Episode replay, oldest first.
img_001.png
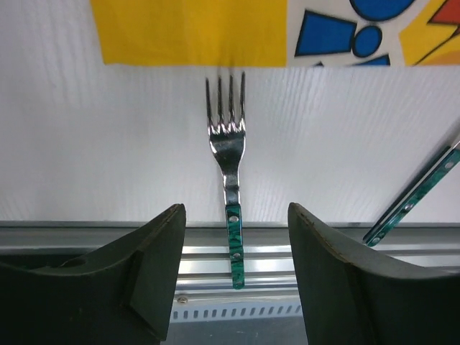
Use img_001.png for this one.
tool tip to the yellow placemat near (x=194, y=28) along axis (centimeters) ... 6.8
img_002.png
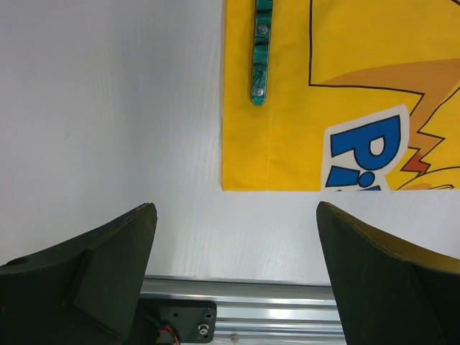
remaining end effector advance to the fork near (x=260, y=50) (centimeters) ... 12.7
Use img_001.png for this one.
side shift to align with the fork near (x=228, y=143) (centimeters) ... left: 0.5
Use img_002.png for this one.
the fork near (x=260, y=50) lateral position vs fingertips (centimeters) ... right: 1.8
